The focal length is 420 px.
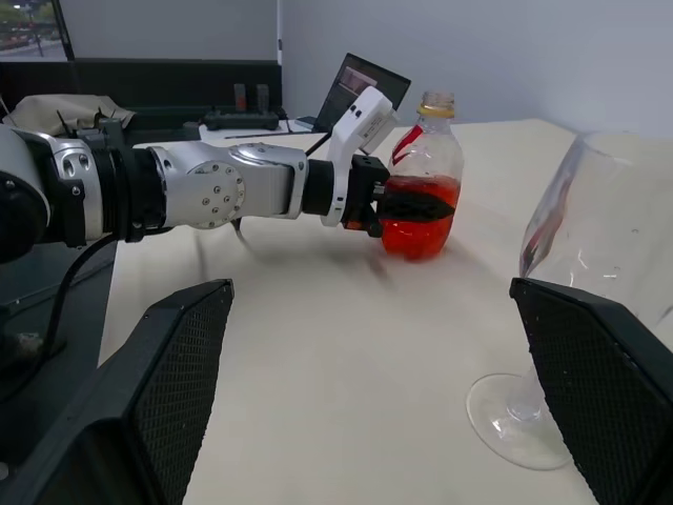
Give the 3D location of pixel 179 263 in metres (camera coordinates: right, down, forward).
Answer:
(-0.139, 0.012, 0.382)

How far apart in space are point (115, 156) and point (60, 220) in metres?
0.05

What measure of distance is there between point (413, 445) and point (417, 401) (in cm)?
3.2

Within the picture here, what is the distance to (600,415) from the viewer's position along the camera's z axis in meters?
0.07

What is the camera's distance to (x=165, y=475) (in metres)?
0.06

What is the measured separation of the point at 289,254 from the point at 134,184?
0.532 feet

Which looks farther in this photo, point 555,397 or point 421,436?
point 421,436

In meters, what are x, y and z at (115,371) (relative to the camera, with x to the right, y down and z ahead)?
(-0.032, 0.018, 0.061)

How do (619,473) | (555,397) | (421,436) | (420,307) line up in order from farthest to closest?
(420,307) > (421,436) > (555,397) > (619,473)

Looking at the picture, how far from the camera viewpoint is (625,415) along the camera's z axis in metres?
0.07

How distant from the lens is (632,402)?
64 mm

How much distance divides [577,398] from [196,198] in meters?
0.27

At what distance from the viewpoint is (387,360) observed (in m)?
0.30

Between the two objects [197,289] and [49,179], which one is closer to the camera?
[197,289]

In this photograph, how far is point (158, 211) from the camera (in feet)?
0.97

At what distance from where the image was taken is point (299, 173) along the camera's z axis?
333 millimetres

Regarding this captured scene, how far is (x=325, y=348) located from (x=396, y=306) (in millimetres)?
78

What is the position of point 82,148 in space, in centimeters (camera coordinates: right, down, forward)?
(-16.1, -6.6, 26.7)

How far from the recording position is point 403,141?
14.66 inches

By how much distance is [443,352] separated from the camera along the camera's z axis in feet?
1.02

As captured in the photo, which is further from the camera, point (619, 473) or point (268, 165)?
point (268, 165)

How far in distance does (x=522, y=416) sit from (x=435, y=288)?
13.2 cm

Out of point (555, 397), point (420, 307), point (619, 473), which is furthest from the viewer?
point (420, 307)
